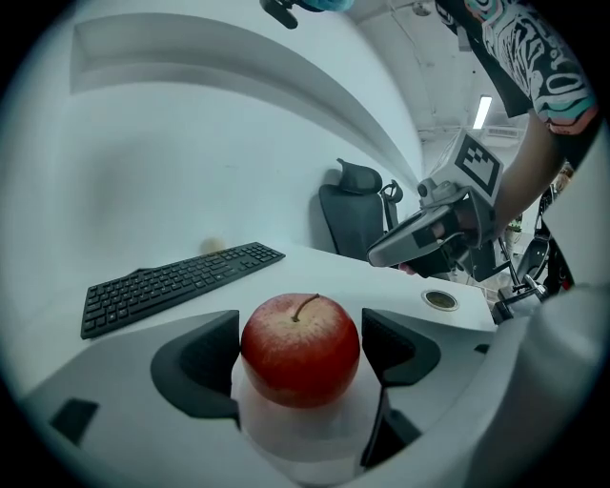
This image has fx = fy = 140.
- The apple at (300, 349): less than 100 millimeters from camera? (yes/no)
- Yes.
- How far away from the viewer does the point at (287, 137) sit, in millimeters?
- 512 millimeters.
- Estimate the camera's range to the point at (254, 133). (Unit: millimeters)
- 423 millimeters.
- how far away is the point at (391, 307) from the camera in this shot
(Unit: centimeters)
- 20.0 centimeters.
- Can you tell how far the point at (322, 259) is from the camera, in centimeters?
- 40.9 centimeters.
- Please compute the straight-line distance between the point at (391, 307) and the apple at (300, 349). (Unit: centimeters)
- 19.9 centimeters.
